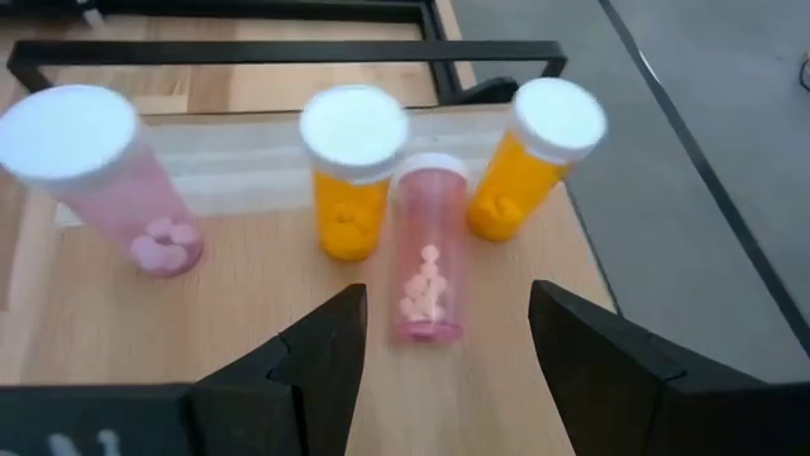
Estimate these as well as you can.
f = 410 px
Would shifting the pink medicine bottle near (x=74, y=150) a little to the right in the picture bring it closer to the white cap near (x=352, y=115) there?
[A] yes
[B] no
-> A
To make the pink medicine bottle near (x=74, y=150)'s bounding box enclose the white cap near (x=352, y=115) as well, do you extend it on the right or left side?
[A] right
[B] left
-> A
